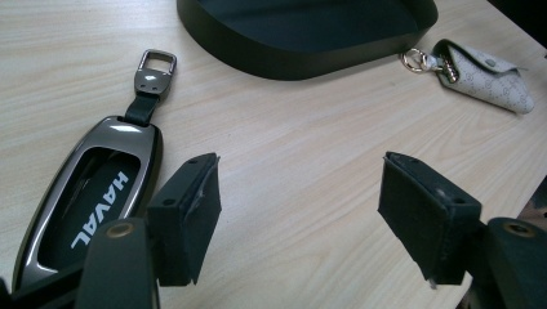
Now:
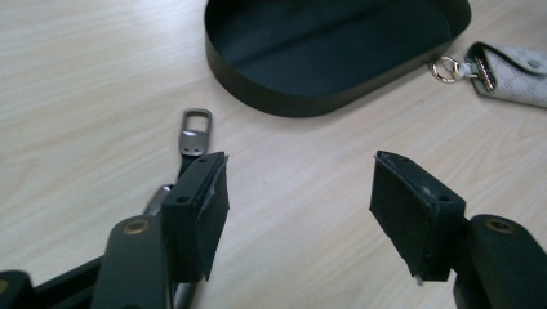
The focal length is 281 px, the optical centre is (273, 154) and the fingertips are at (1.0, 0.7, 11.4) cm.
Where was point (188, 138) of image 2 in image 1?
[147, 79]
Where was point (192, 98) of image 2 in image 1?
[156, 43]
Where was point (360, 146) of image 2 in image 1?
[333, 113]
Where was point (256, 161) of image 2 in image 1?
[222, 113]
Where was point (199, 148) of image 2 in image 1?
[158, 87]
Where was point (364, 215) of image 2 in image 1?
[336, 179]
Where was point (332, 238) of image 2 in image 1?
[300, 198]
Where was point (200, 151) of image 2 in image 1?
[159, 89]
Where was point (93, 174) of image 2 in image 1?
[19, 99]
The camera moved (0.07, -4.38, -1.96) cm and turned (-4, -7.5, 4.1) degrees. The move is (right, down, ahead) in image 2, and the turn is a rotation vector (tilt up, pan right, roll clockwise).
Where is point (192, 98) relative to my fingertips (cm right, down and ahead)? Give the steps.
Same point in image 1: (156, 43)
Lens distortion: small
Without the rotation = (156, 43) rotated by (4, 7.5, -4.1) degrees = (186, 33)
Disparity in y = 33 - 98 = -65 px
Pixels from centre = 33 - 154 = -121 px
Depth = (focal length * move down - pixels from centre * move ahead) / disparity = (281 * (-4.38) - (-121) * (-1.96)) / (-65) = (-1230.78 - 237.16) / (-65) = -1467.94 / (-65) = 22.6 cm
Right of the camera = (x - centre x) * depth / focal length = (192 - 273) * 22.6 / 281 = -6.5 cm
Down from the camera = (y - centre y) * depth / focal length = (98 - 154) * 22.6 / 281 = -4.5 cm
Offset = (right, down, depth) - fingertips = (-6.5, -4.5, 22.6) - (1.0, 0.7, 11.4) = (-7.5, -5.2, 11.2) cm
Between the fingers? no
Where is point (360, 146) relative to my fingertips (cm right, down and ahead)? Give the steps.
Same point in image 1: (333, 113)
Lens distortion: small
Without the rotation = (333, 113) rotated by (4, 7.5, -4.1) degrees = (370, 85)
Disparity in y = 85 - 146 = -61 px
Pixels from centre = 85 - 154 = -69 px
Depth = (focal length * move down - pixels from centre * move ahead) / disparity = (281 * (-4.38) - (-69) * (-1.96)) / (-61) = (-1230.78 - 135.24) / (-61) = -1366.02 / (-61) = 22.4 cm
Right of the camera = (x - centre x) * depth / focal length = (360 - 273) * 22.4 / 281 = 6.9 cm
Down from the camera = (y - centre y) * depth / focal length = (146 - 154) * 22.4 / 281 = -0.6 cm
Offset = (right, down, depth) - fingertips = (6.9, -0.6, 22.4) - (1.0, 0.7, 11.4) = (5.9, -1.3, 11.0) cm
Between the fingers? no
